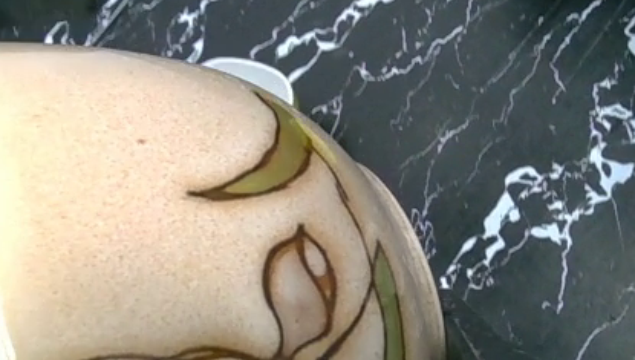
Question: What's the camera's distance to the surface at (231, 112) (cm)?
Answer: 9.5 cm.

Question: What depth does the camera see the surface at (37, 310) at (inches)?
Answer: 2.6 in.

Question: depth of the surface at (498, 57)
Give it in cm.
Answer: 43.7 cm.

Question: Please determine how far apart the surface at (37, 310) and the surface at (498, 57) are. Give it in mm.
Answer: 410 mm.

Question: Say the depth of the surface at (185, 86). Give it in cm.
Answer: 9.5 cm.

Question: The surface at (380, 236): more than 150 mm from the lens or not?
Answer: No.

